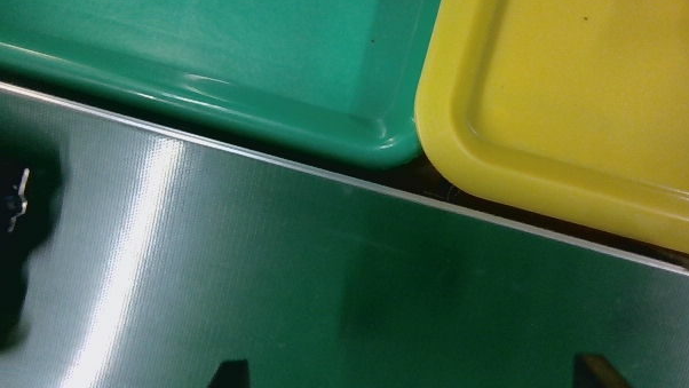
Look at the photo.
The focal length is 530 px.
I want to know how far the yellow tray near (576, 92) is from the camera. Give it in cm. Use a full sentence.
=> From where the picture was taken, the yellow tray near (576, 92) is about 23.6 cm away.
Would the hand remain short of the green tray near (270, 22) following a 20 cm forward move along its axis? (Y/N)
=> N
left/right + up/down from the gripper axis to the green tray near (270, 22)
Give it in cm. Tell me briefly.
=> Move the gripper 5.6 cm left and 11.8 cm up.
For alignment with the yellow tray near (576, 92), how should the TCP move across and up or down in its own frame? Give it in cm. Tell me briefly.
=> The gripper should go 8.0 cm right and 8.7 cm up.
